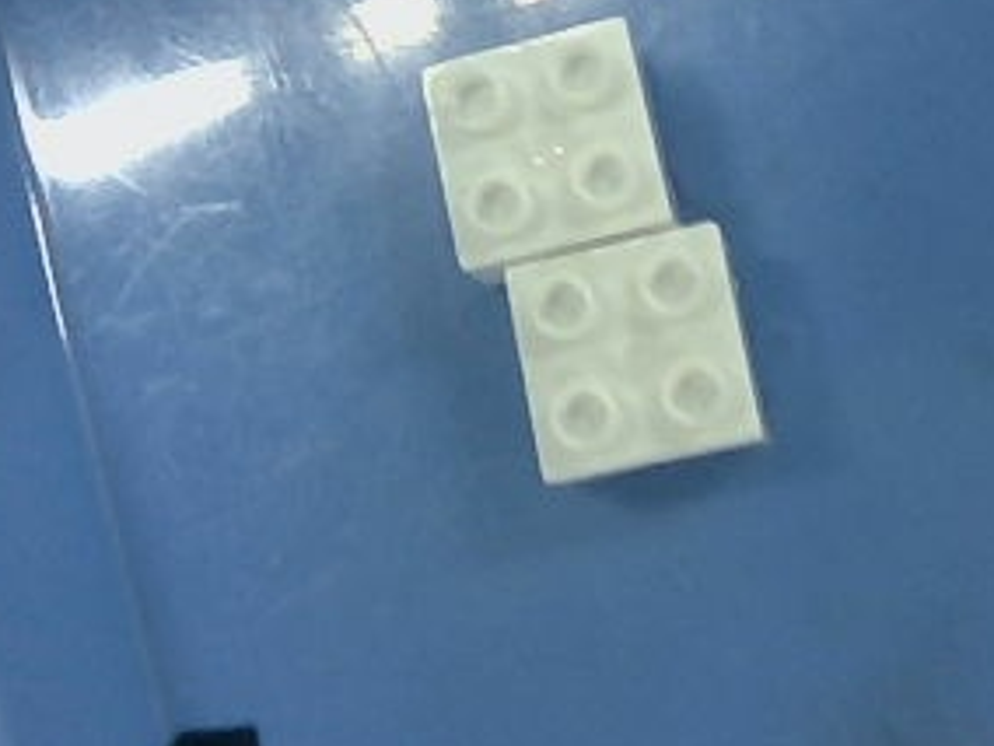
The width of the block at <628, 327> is 31 mm.
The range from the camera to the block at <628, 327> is 226 mm.
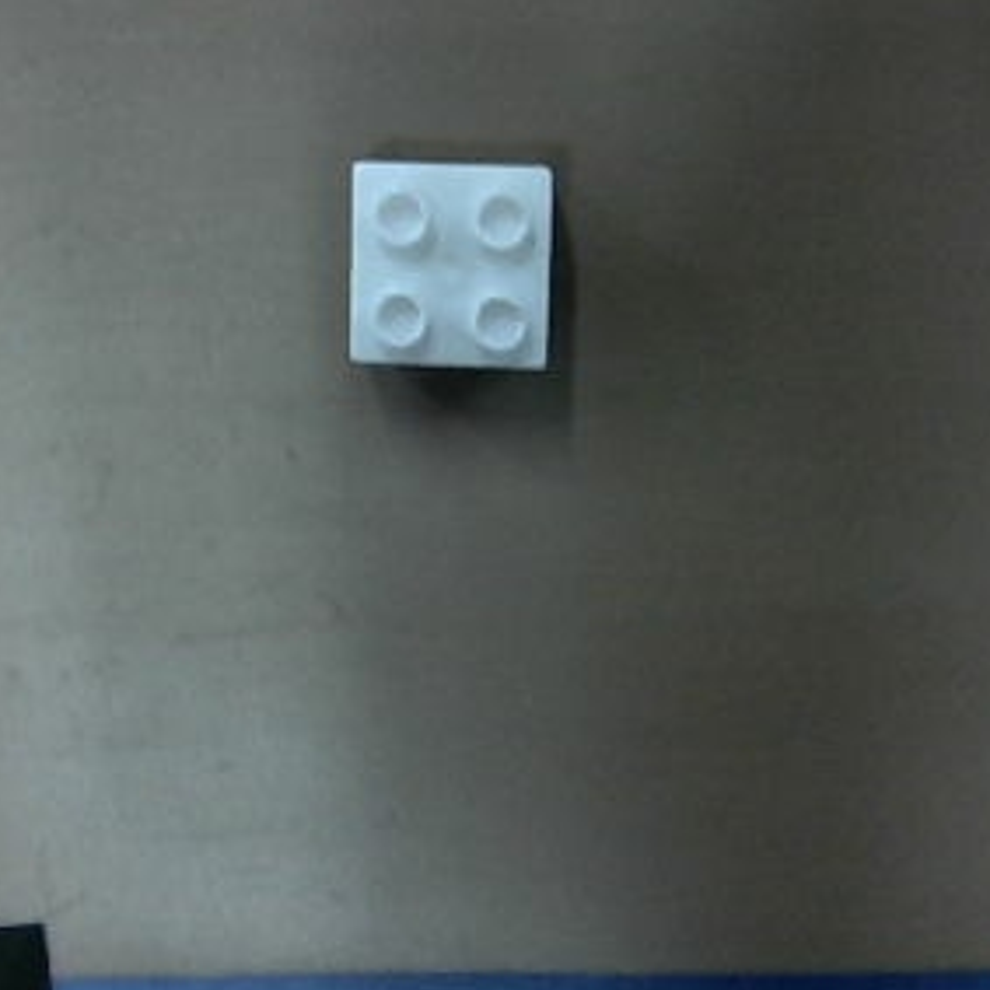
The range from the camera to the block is 277 mm.
